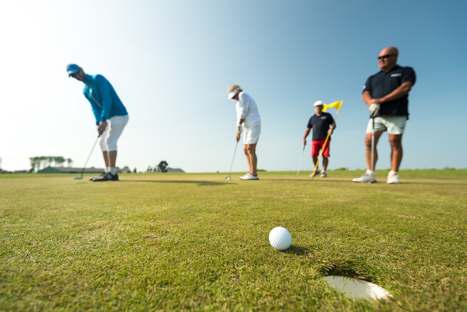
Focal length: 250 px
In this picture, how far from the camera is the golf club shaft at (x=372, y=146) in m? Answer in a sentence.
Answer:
The depth is 3.28 metres.
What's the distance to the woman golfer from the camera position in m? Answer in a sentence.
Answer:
Its depth is about 3.88 metres.
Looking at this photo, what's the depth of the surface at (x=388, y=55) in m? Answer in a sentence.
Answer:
The camera is 3.22 metres from the surface at (x=388, y=55).
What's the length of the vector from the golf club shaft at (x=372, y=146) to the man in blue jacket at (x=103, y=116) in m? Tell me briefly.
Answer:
Straight line: 3.69 metres.
